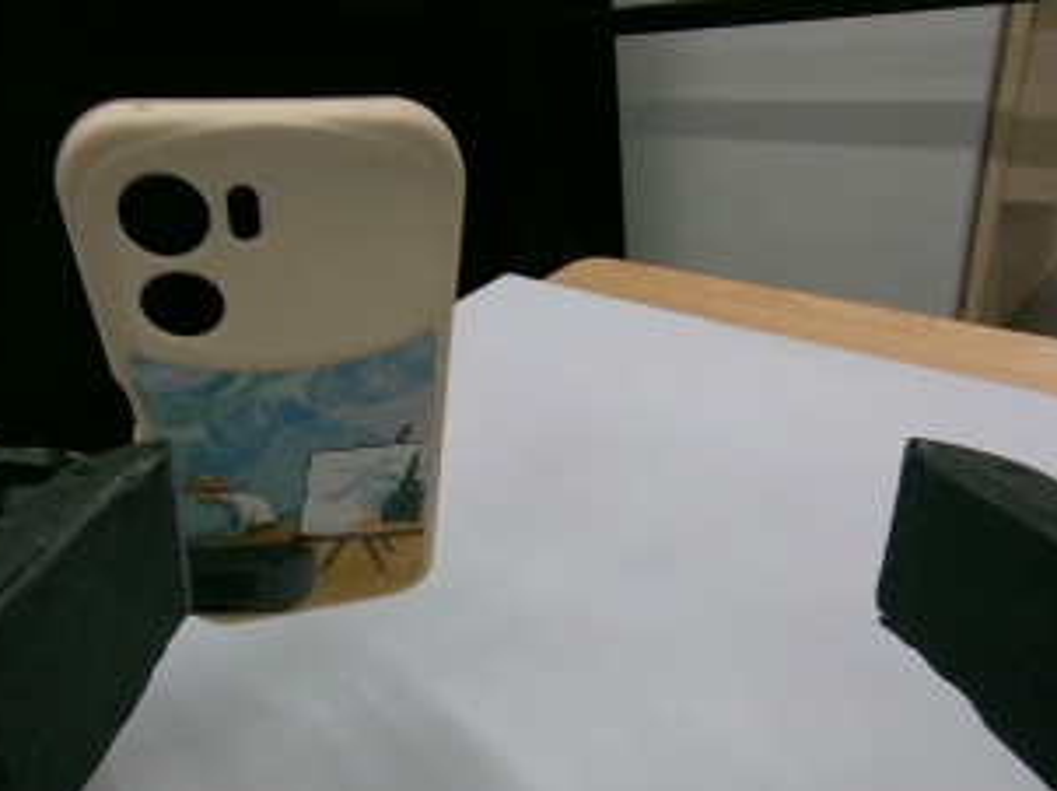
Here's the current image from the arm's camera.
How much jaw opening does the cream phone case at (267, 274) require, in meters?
0.079

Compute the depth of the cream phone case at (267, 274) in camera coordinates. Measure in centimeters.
16.7

